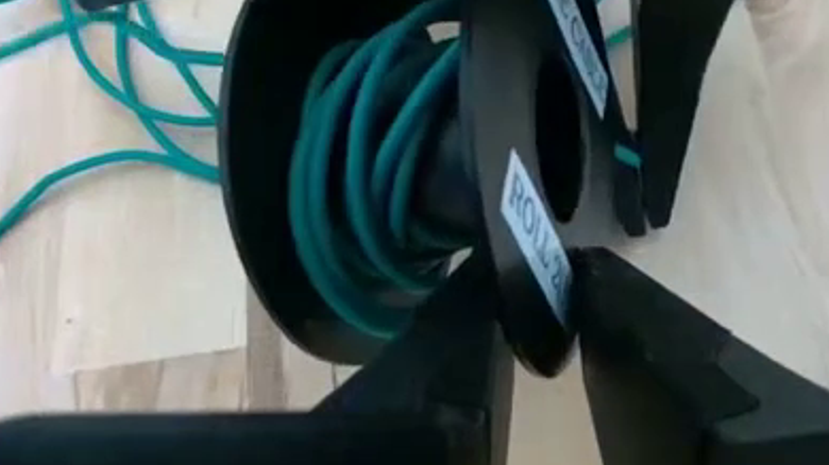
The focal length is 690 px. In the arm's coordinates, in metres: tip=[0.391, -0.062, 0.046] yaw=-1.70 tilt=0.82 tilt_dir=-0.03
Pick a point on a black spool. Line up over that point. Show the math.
Black spool: at (506, 117)
Where the gripper would land: (548, 268)
Error right in the picture ≈ -0.005 m
Error up in the picture ≈ 0.013 m
Picture right, in the arm's axes = (cos(yaw), sin(yaw)) = (cos(-1.70), sin(-1.70)) = (-0.129, -0.992)
Picture up, in the arm's axes = (-sin(yaw), cos(yaw)) = (0.992, -0.129)
Move = error right × picture right + error up × picture up = -0.005 × (-0.129, -0.992) + 0.013 × (0.992, -0.129) = (0.014, 0.003) m
Goal = tip + move = (0.391, -0.062) + (0.014, 0.003) = (0.405, -0.059) m
Distance to move = √(0.014² + 0.003²) = 0.014 m
Lined up already (within 0.02 m)? 0.014 < 0.02, so yes
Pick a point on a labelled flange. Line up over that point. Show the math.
Labelled flange: at (530, 266)
Where the gripper would land: (548, 268)
Error right in the picture ≈ -0.002 m
Error up in the picture ≈ -0.005 m
Picture right, in the arm's axes = (cos(yaw), sin(yaw)) = (cos(-1.70), sin(-1.70)) = (-0.129, -0.992)
Picture up, in the arm's axes = (-sin(yaw), cos(yaw)) = (0.992, -0.129)
Move = error right × picture right + error up × picture up = -0.002 × (-0.129, -0.992) + (-0.005) × (0.992, -0.129) = (-0.005, 0.003) m
Goal = tip + move = (0.391, -0.062) + (-0.005, 0.003) = (0.386, -0.059) m
Distance to move = √((-0.005)² + 0.003²) = 0.006 m
Lined up already (within 0.02 m)? 0.006 < 0.02, so yes
